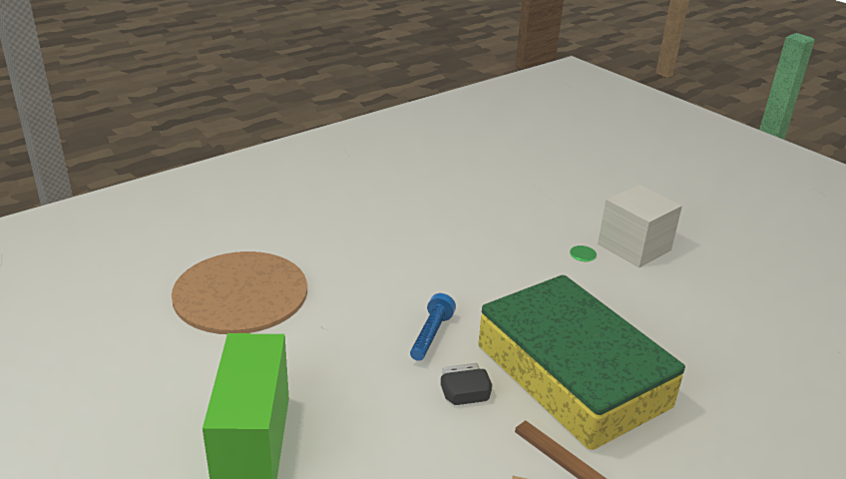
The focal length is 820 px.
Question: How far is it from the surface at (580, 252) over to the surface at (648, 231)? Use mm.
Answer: ~57 mm

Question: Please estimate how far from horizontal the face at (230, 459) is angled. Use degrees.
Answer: ~90 degrees

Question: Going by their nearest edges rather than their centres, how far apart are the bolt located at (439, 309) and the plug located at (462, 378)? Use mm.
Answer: ~15 mm

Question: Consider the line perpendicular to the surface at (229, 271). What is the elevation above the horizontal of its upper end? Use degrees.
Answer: ~90 degrees

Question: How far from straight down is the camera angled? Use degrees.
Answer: ~57 degrees

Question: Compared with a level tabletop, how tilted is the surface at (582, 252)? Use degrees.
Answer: ~0 degrees

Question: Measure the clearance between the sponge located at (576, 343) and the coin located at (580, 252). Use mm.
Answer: ~73 mm

